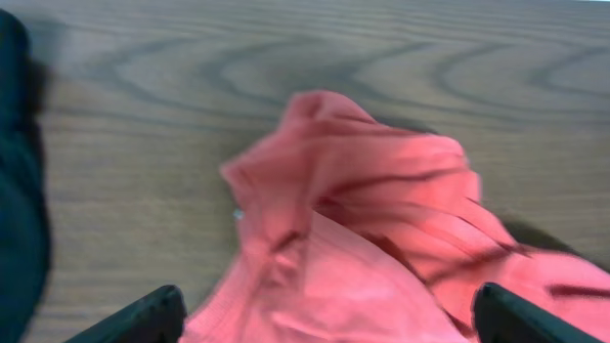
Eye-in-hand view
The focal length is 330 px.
Please estimate how far the black garment at (x=24, y=224) lies ahead of the gripper tips along its pointing axis. Give it in centimeters.
Answer:
11.3 centimetres.
Which direction and how far sideways to align the fingertips with the black garment at (x=24, y=224) in centimeters?
Answer:
20.3 centimetres left.
